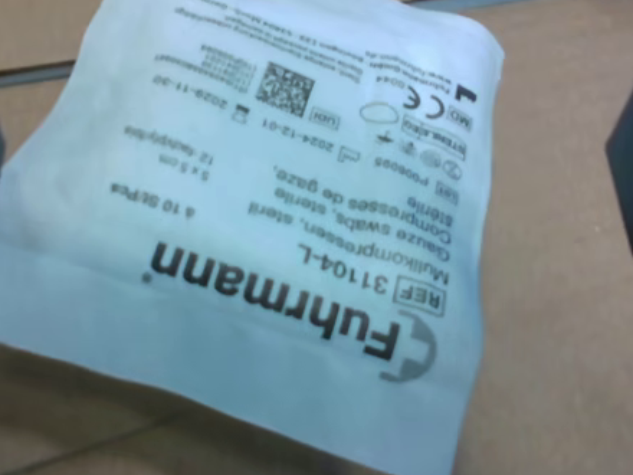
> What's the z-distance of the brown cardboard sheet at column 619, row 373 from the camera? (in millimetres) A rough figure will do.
From the viewpoint of this photo, the brown cardboard sheet at column 619, row 373 is 162 millimeters away.
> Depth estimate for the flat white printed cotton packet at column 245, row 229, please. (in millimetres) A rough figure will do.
The depth at the flat white printed cotton packet at column 245, row 229 is 125 millimeters.
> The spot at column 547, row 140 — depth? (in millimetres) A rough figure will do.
The spot at column 547, row 140 appears at a camera distance of 194 millimeters.
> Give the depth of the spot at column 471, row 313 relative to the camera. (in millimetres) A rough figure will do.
Looking through the camera, the spot at column 471, row 313 is about 128 millimeters away.
